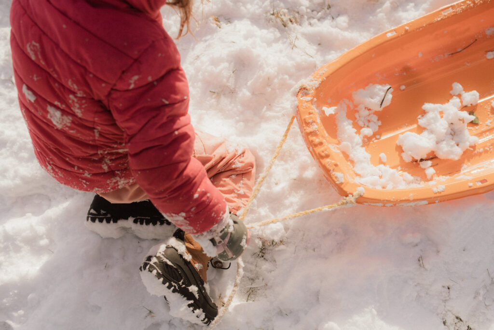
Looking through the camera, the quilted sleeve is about 84.1 centimetres away.
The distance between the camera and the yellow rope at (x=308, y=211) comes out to 117.7 centimetres.
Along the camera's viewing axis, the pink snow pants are 117.7 centimetres out.
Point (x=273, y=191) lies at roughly 129.7 centimetres from the camera.
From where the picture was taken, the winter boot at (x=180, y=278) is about 110.3 centimetres away.
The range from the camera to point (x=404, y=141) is 129.7 centimetres.
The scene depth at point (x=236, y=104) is 140.8 centimetres.
